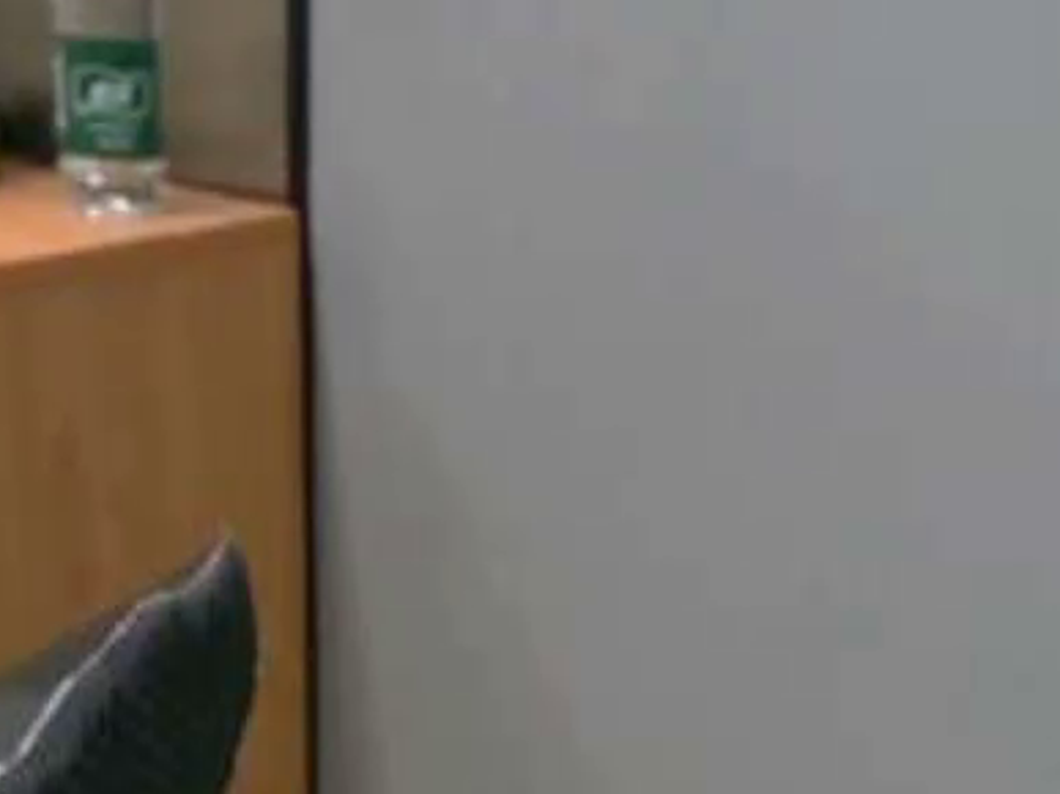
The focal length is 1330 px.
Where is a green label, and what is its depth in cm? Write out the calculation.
Position in the image: (108, 72)
Edges: (58, 99), (160, 99)
Apparent size = 160 − 58 = 102 px
Actual size ≈ 5.5 cm
Depth = focal length × actual size ÷ apparent size = 1330 × 5.5 ÷ 102 = 71.7 cm
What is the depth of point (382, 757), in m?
0.916
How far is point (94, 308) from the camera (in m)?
0.707
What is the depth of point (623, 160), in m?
0.754
